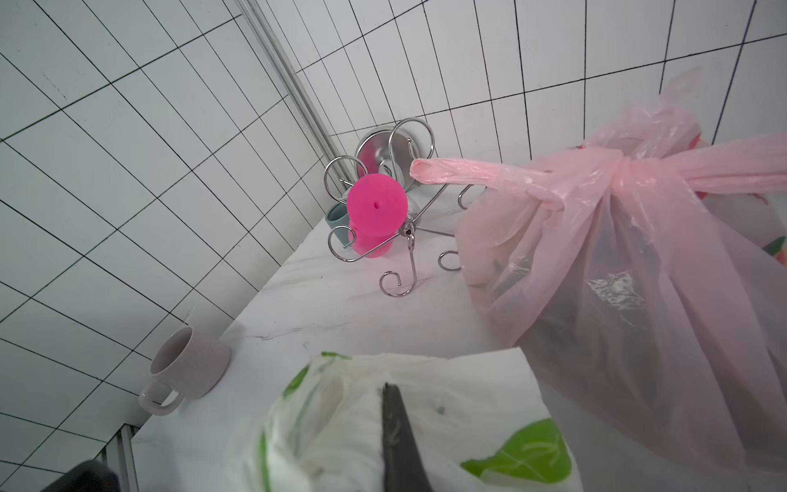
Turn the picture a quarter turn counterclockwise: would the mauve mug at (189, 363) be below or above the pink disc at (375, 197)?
Below.
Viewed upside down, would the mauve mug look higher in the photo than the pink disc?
Yes.
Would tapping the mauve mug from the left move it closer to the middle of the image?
Yes.
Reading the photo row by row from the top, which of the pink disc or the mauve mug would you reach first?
The pink disc.
